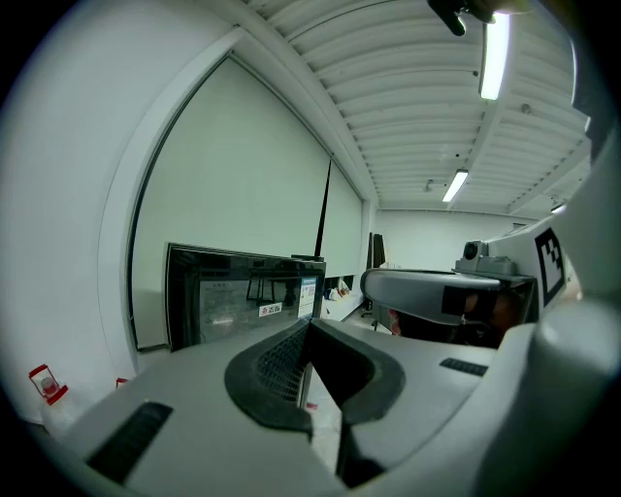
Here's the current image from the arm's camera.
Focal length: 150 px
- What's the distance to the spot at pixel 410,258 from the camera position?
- 341.4 centimeters.
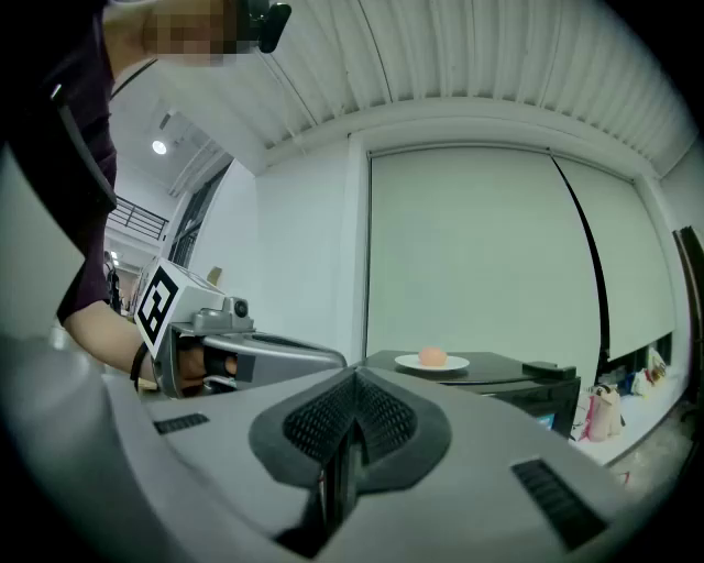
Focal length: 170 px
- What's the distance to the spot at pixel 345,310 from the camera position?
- 79.8 centimeters.
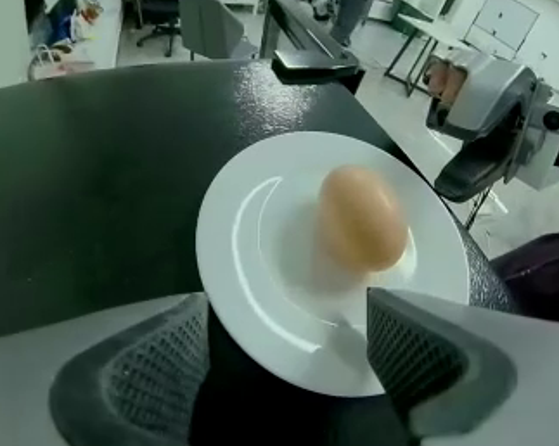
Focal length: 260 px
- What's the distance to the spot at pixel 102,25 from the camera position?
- 159.1 centimeters.
